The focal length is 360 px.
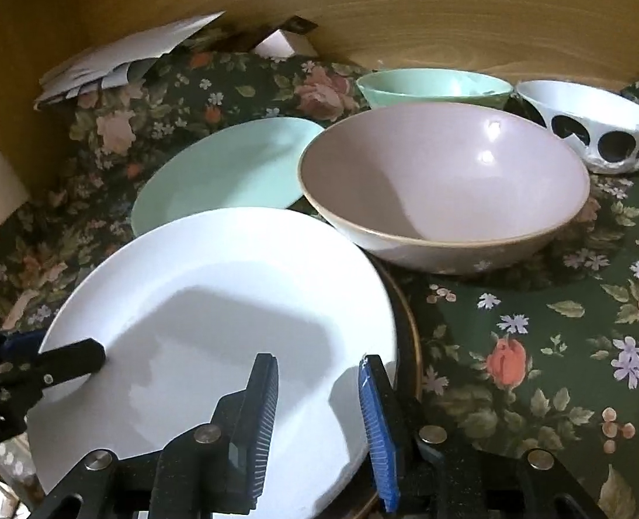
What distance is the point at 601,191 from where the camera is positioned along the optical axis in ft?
0.67

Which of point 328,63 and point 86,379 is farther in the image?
point 328,63

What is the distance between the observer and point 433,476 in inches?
2.54

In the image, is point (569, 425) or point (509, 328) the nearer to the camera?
point (569, 425)

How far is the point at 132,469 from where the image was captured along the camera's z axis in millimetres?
64

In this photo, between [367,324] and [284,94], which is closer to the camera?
[367,324]

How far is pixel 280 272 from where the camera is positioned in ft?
0.59

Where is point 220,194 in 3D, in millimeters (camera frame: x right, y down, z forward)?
(-82, -55, 291)

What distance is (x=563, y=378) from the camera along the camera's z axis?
0.12 m

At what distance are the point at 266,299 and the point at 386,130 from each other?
0.14 m

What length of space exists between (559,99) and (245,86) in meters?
0.31

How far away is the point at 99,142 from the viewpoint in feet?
1.14

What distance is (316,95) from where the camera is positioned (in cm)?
33.2

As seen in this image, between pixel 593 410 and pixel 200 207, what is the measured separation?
0.29 meters

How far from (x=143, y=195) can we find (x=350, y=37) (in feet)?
0.91

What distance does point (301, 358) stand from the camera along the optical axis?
0.14 metres

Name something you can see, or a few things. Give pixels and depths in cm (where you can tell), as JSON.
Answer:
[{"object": "mint bowl", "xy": [433, 87], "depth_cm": 33.3}, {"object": "pink bowl", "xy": [446, 183], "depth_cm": 22.4}, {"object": "dark round dish", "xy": [406, 359]}]

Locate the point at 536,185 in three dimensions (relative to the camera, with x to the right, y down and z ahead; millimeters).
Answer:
(126, -45, 181)
